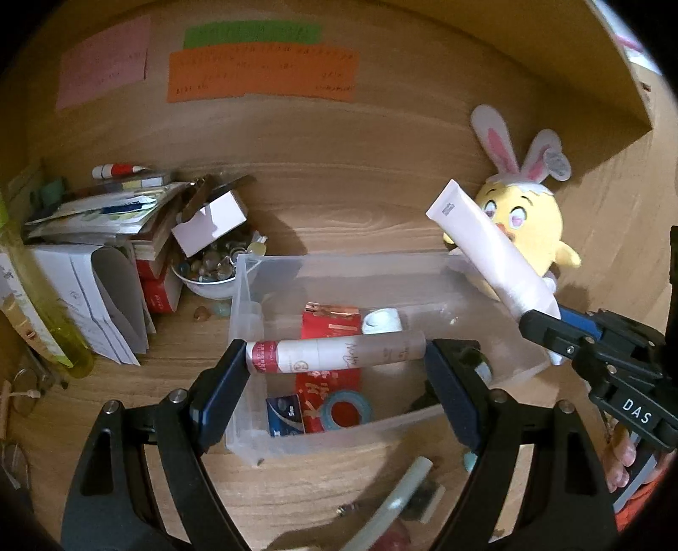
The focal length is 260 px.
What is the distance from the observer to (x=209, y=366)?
211mm

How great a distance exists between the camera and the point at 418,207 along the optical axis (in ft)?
1.184

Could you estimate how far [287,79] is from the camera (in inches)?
8.43

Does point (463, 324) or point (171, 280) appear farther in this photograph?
point (463, 324)

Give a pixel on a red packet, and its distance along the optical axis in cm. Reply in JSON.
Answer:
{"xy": [328, 330], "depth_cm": 23.1}

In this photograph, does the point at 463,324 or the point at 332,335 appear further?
the point at 463,324

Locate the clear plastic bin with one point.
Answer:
[248,304]

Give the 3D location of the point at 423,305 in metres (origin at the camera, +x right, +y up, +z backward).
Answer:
(0.106, -0.039, -0.315)

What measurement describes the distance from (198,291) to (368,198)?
0.235m

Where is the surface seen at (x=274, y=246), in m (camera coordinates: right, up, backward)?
(-0.086, 0.037, -0.338)

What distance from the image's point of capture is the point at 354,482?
0.496ft

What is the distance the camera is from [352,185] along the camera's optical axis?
315mm

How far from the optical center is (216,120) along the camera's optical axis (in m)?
0.221

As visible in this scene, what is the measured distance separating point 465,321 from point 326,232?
0.216 metres

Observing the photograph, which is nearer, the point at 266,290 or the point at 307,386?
the point at 307,386

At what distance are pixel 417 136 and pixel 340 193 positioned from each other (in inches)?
5.02

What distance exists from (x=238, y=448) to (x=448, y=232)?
18.3 centimetres

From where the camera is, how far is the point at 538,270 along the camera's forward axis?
0.871 feet

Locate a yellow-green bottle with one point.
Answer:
(51, 322)

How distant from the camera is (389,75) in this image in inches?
9.13
